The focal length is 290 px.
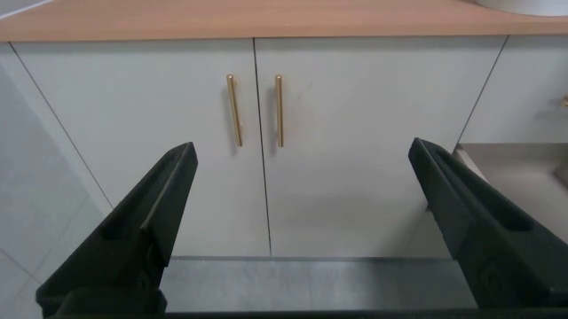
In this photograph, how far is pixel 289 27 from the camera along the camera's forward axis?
15.42 inches

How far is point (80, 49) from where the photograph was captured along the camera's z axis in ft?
1.42

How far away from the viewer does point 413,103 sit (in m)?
0.48

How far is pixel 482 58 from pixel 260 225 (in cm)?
56.6

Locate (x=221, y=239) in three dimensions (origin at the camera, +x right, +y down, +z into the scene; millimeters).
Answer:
(-167, 215, 782)

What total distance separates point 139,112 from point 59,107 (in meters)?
0.14

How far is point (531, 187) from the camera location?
0.67 m

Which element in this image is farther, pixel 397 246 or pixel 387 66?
pixel 397 246

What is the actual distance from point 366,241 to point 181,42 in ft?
2.14

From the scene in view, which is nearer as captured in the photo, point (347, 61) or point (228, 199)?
point (347, 61)

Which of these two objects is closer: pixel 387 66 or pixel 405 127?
pixel 387 66

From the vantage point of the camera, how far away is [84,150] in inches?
22.51

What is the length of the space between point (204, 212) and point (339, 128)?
387 millimetres

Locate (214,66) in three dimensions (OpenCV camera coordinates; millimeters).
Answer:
(-106, -144, 445)

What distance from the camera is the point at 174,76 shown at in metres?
0.46

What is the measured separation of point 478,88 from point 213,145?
467 mm

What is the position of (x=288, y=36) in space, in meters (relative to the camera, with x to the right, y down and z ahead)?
(0.008, -0.170, 0.397)

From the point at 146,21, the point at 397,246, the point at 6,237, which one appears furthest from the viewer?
the point at 397,246

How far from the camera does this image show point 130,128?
1.746ft

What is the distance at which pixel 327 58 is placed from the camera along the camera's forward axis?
17.01 inches

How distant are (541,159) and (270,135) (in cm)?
66.3

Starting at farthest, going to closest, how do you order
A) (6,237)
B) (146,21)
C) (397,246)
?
(397,246), (6,237), (146,21)

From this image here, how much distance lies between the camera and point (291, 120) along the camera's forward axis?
1.678 ft
